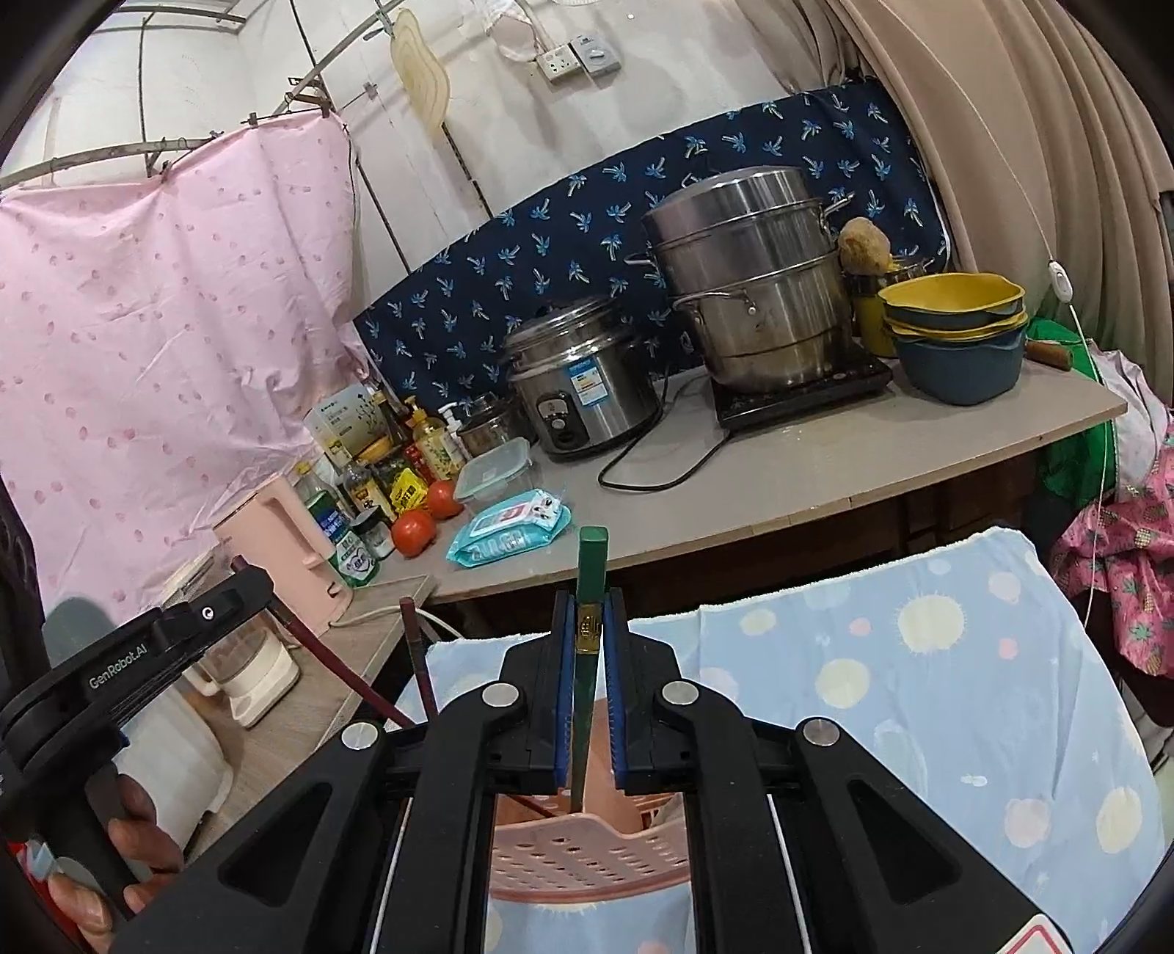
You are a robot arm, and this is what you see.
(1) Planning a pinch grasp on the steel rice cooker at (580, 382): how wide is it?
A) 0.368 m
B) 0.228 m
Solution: B) 0.228 m
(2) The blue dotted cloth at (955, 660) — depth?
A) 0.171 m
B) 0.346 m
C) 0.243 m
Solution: C) 0.243 m
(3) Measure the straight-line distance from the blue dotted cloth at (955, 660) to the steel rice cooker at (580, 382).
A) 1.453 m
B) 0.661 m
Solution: B) 0.661 m
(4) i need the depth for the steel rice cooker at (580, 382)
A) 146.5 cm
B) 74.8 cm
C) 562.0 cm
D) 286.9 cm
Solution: B) 74.8 cm
